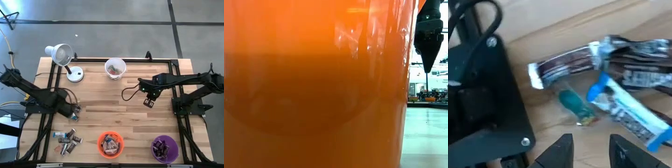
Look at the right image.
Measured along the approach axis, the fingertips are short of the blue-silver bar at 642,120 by 9.0 cm.
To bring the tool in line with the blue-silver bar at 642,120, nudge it right.
